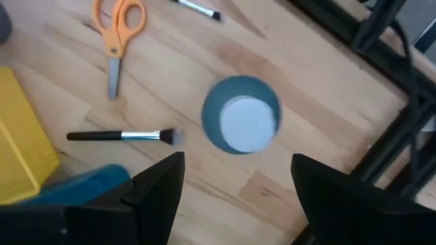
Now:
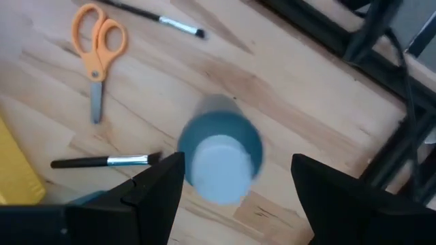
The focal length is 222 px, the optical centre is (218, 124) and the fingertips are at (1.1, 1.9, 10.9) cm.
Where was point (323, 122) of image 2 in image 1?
[328, 108]
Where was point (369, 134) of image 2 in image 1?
[370, 121]
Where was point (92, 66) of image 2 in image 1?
[111, 42]
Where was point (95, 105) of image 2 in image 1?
[112, 81]
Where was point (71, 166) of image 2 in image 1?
[85, 139]
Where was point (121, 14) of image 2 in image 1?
out of view
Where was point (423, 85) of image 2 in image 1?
[424, 75]
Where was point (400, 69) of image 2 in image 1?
[404, 59]
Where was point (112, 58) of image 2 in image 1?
[131, 35]
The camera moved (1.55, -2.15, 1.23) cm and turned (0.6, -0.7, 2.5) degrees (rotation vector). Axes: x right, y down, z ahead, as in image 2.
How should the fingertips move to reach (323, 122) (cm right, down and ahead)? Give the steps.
Same point in image 1: (328, 108)
Lens distortion: small
Without the rotation = (328, 108) rotated by (-0.6, 0.7, -2.5) degrees = (331, 105)
Parallax in y = 105 - 122 = -17 px
Pixels from centre = 105 - 124 = -19 px
Depth = (focal length * move down - pixels from centre * move ahead) / parallax = (222 * (-2.15) - (-19) * 1.23) / (-17) = (-477.3 - (-23.37)) / (-17) = -453.93 / (-17) = 26.7 cm
Right of the camera: about 12.8 cm
Down from the camera: about -0.1 cm
Offset = (right, down, depth) - fingertips = (12.8, -0.1, 26.7) - (1.1, 1.9, 10.9) = (11.7, -2.0, 15.8) cm
Would closing now pinch that exact spot? no
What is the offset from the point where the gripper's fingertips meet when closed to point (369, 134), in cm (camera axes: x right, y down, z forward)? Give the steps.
Same point in image 1: (370, 121)
Lens distortion: small
Without the rotation = (370, 121) rotated by (-0.6, 0.7, -2.5) degrees = (374, 117)
Parallax in y = 117 - 134 = -17 px
Pixels from centre = 117 - 124 = -7 px
Depth = (focal length * move down - pixels from centre * move ahead) / parallax = (222 * (-2.15) - (-7) * 1.23) / (-17) = (-477.3 - (-8.61)) / (-17) = -468.69 / (-17) = 27.6 cm
Right of the camera: about 19.1 cm
Down from the camera: about 1.3 cm
Offset = (right, down, depth) - fingertips = (19.1, 1.3, 27.6) - (1.1, 1.9, 10.9) = (18.0, -0.6, 16.7) cm
Would closing now pinch that exact spot? no
